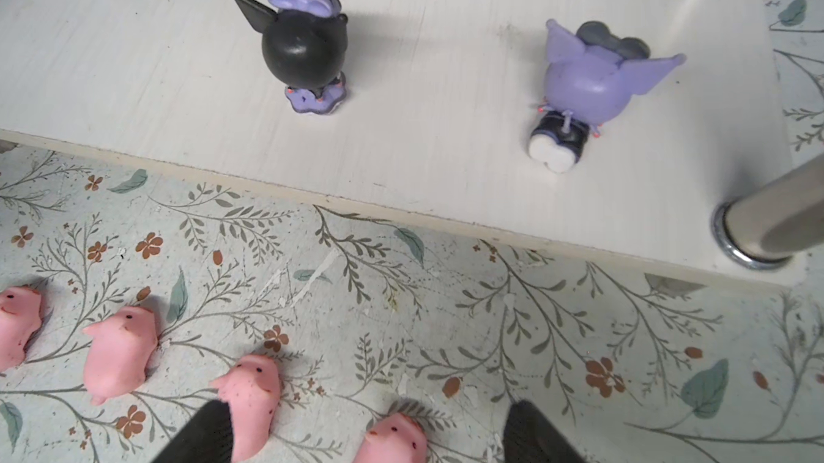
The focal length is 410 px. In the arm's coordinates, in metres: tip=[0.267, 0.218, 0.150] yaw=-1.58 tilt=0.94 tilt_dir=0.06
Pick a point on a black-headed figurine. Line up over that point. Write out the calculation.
Black-headed figurine: pixel (305, 52)
Spot straight below the gripper: (390, 415)
Offset right in the picture ≈ -0.027 m
Offset up in the picture ≈ 0.130 m
Picture right, in the arm's axes = (cos(yaw), sin(yaw)) = (cos(-1.58), sin(-1.58)) = (-0.009, -1.000)
Picture up, in the arm's axes = (-sin(yaw), cos(yaw)) = (1.000, -0.009)
Move = offset right * picture right + offset up * picture up = -0.027 * (-0.009, -1.000) + 0.130 * (1.000, -0.009) = (0.130, 0.026) m
New position = tip + move = (0.267, 0.218) + (0.130, 0.026) = (0.397, 0.244) m
Length of the move = sqrt(0.130^2 + 0.026^2) = 0.133 m
Lined up before moving (within 0.02 m)? 0.133 >= 0.02, so no
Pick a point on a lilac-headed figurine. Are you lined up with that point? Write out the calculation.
Lilac-headed figurine: pixel (591, 84)
Spot straight below the gripper: (390, 415)
Offset right in the picture ≈ 0.092 m
Offset up in the picture ≈ 0.115 m
Picture right, in the arm's axes = (cos(yaw), sin(yaw)) = (cos(-1.58), sin(-1.58)) = (-0.009, -1.000)
Picture up, in the arm's axes = (-sin(yaw), cos(yaw)) = (1.000, -0.009)
Move = offset right * picture right + offset up * picture up = 0.092 * (-0.009, -1.000) + 0.115 * (1.000, -0.009) = (0.114, -0.093) m
New position = tip + move = (0.267, 0.218) + (0.114, -0.093) = (0.381, 0.125) m
Length of the move = sqrt(0.114^2 + (-0.093)^2) = 0.147 m
Lined up (within 0.02 m)? 0.147 >= 0.02, so no
